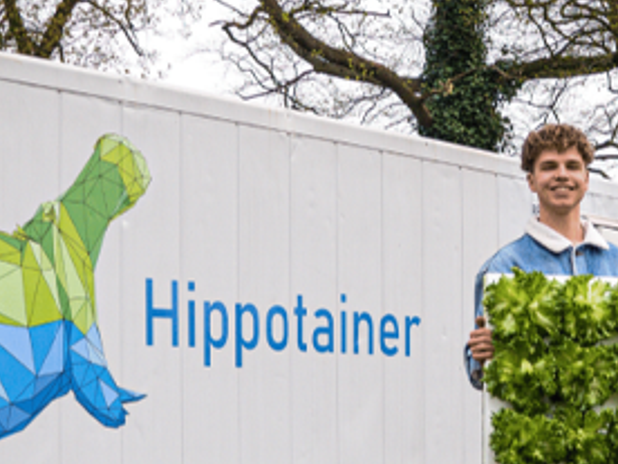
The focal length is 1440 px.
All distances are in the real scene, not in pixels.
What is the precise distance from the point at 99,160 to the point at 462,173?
3086mm

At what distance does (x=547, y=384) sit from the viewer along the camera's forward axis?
169 inches

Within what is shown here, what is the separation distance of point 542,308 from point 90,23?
45.5ft

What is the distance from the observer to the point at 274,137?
8.26m

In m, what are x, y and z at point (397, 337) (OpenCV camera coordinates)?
(0.55, 0.66, 8.95)

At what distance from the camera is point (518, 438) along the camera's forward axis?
14.1 feet

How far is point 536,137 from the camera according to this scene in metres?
4.71

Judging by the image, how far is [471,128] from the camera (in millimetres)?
19220

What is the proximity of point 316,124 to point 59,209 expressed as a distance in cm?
199

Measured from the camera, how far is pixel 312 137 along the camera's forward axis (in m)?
8.49

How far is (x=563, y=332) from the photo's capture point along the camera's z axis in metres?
4.33

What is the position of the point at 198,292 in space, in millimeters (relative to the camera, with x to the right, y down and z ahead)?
(-595, 326, 7727)

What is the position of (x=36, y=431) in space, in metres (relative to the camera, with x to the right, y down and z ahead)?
(-1.30, 0.95, 6.84)

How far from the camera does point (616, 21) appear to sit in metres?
19.1

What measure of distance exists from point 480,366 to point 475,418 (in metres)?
4.87

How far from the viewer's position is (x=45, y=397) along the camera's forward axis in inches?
272
